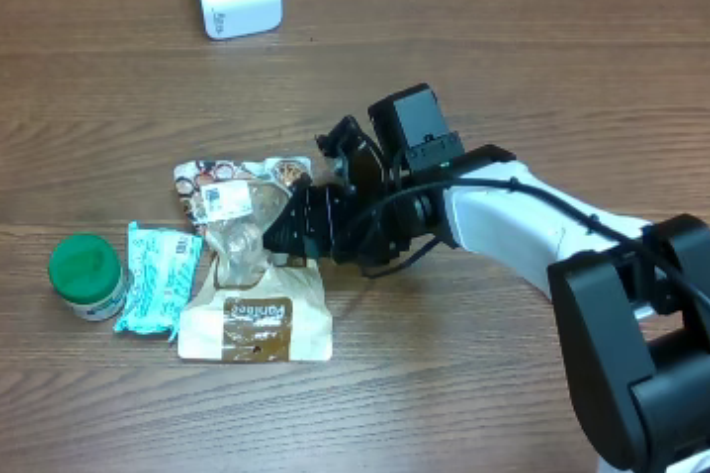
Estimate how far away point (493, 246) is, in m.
0.65
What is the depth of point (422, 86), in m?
0.76
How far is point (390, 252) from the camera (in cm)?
87.3
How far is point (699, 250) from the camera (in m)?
0.50
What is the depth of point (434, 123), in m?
0.76
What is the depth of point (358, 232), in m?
0.83
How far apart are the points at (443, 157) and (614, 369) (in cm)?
30.5
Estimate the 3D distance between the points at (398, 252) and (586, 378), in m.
0.37
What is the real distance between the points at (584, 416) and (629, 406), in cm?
5.4
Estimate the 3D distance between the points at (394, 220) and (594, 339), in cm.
33.2
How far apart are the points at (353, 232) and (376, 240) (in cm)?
2.3
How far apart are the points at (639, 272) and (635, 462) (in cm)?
11.0
